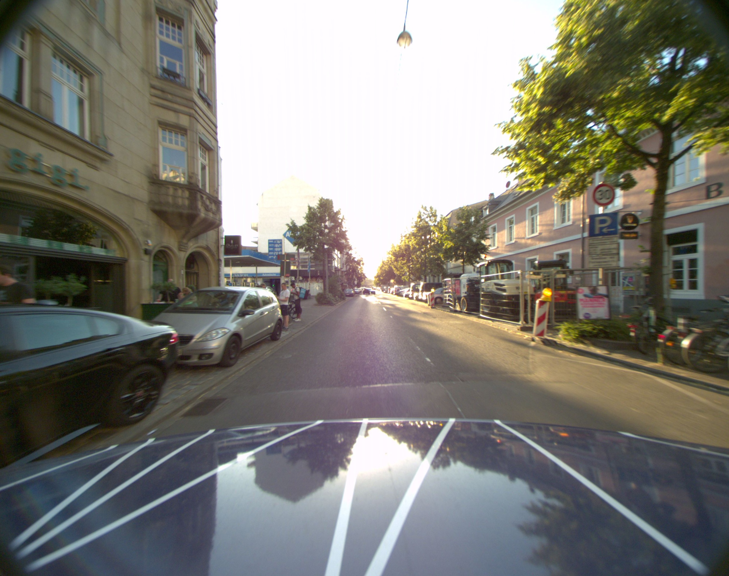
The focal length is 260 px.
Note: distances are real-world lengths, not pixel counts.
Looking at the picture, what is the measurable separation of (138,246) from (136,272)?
82 cm

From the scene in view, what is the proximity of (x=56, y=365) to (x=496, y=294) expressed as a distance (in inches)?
501

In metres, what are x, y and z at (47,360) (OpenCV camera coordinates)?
(-3.38, 0.74, 2.72)

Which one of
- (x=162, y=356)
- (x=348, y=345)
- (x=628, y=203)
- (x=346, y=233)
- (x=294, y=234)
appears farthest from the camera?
(x=346, y=233)

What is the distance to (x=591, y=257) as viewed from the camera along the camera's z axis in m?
6.60

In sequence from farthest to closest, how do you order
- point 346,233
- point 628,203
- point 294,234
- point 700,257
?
point 346,233, point 294,234, point 628,203, point 700,257

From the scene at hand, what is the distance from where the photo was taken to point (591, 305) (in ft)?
21.9

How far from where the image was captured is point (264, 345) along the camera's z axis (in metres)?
7.61

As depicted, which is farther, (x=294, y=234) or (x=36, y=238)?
(x=294, y=234)

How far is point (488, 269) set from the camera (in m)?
12.3

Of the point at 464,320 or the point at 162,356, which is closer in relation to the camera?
the point at 162,356

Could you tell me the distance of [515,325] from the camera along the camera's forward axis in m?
10.5

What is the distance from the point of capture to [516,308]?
12.1 meters

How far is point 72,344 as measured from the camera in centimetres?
287

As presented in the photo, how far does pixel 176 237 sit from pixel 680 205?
19.5 m

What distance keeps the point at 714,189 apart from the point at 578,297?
26.2 feet

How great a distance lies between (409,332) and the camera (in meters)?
9.22

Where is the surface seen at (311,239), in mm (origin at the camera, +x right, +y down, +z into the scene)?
(-4303, -4084, 20280)

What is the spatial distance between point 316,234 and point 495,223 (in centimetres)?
1712

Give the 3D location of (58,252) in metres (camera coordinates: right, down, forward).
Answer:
(-7.54, -0.94, 6.28)

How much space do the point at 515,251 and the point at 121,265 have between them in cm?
2409

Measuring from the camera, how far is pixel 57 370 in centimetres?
233

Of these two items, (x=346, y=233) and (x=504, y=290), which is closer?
(x=504, y=290)
